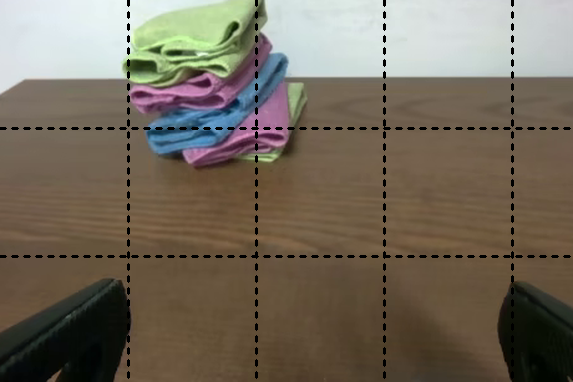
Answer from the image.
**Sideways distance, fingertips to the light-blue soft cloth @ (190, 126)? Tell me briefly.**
My estimate is 12 cm to the left.

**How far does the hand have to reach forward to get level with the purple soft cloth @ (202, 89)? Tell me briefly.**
31 cm forward.

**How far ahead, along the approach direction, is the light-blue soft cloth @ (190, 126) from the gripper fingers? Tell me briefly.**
31 cm ahead.

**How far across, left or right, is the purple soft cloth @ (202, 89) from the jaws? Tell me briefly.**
Probably 11 cm to the left.

